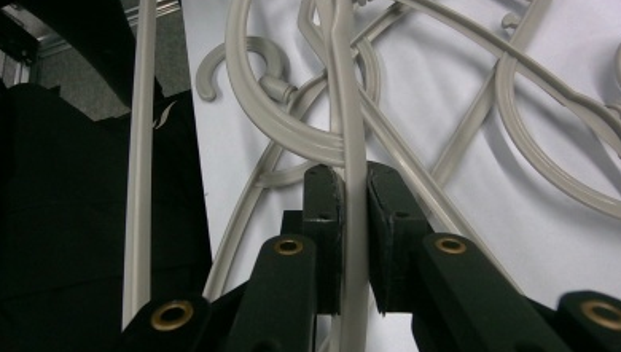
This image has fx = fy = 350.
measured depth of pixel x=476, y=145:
197 mm
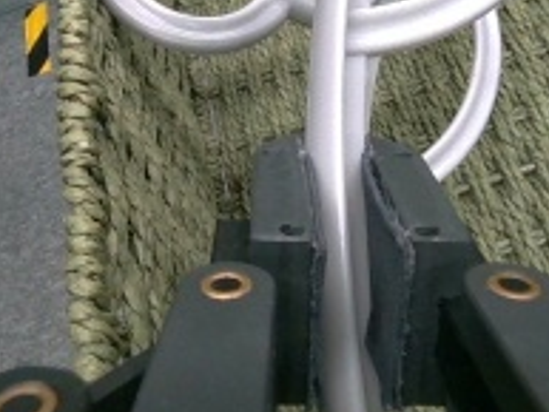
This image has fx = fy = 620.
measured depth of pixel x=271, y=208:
84 mm
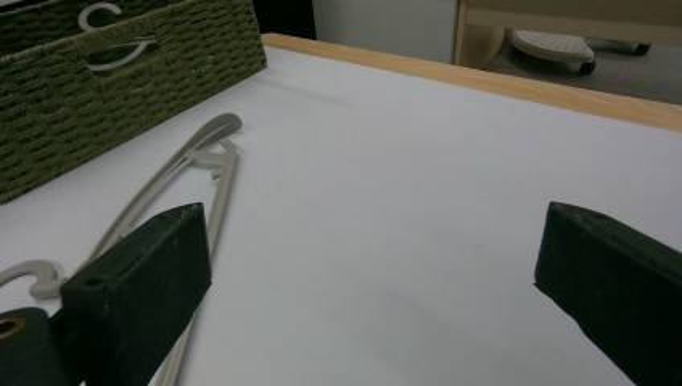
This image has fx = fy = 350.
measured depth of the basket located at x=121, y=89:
401 mm
